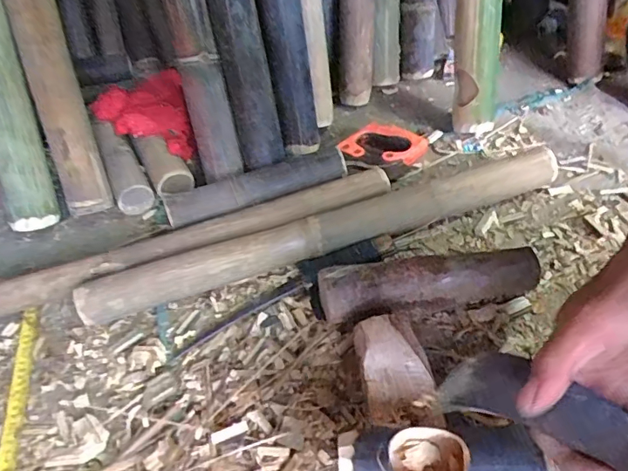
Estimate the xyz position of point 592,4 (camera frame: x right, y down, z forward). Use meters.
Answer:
(0.476, -0.394, 0.844)

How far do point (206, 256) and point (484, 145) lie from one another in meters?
0.487

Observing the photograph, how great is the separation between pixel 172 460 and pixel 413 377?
248 millimetres

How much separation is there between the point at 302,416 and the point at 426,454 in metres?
0.148

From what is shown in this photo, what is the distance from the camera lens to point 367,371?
19.16 inches

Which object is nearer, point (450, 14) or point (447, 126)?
point (447, 126)

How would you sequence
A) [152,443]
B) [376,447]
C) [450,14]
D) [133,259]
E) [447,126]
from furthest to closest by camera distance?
[450,14]
[447,126]
[133,259]
[152,443]
[376,447]

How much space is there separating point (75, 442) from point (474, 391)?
404mm

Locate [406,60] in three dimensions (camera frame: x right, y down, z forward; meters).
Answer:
(0.177, -0.334, 0.943)

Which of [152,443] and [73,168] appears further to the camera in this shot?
[73,168]

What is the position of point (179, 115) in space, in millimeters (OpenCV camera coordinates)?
(-227, -202, 831)

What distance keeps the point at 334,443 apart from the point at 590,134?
0.640 m

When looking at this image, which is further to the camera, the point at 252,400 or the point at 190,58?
the point at 190,58

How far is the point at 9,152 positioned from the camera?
26.19 inches

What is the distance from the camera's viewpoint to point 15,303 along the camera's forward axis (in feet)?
1.995

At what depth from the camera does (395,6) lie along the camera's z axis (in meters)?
0.884

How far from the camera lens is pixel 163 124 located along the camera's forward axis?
0.810 meters

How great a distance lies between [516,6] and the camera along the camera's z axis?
3.446 ft

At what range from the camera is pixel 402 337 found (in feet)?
1.647

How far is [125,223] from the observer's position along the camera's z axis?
0.748 meters

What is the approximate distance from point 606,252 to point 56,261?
2.466ft

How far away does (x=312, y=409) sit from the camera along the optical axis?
1.685 feet

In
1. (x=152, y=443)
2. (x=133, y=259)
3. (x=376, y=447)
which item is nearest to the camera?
(x=376, y=447)
